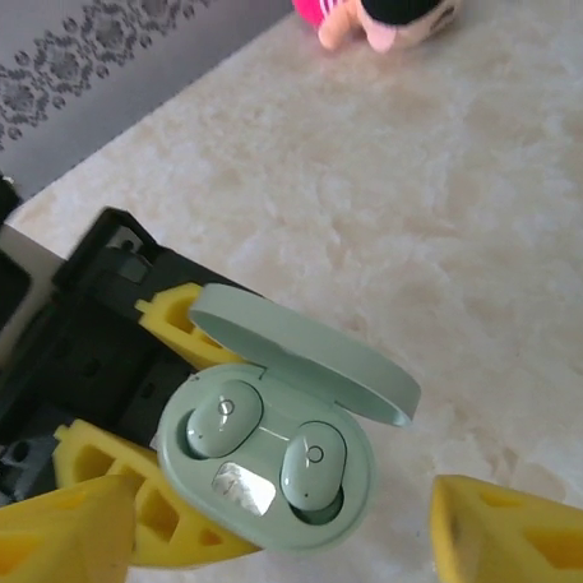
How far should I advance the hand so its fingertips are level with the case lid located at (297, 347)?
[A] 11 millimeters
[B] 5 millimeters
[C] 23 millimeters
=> C
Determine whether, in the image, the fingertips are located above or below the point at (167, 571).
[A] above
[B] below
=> A
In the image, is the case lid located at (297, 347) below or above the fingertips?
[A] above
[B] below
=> A
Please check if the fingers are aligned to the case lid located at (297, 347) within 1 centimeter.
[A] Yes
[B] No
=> B
